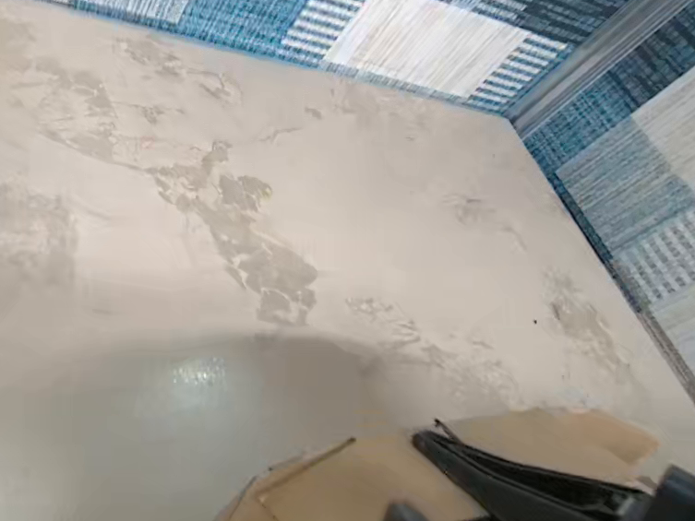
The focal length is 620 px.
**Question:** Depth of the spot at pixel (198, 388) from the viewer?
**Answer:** 17.0 in

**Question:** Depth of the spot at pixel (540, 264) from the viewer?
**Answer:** 31.9 in

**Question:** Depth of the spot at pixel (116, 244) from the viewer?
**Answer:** 17.5 in

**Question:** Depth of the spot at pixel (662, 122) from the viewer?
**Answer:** 36.6 in

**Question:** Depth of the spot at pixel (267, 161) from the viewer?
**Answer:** 24.1 in

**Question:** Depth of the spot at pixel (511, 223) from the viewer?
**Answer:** 32.4 in

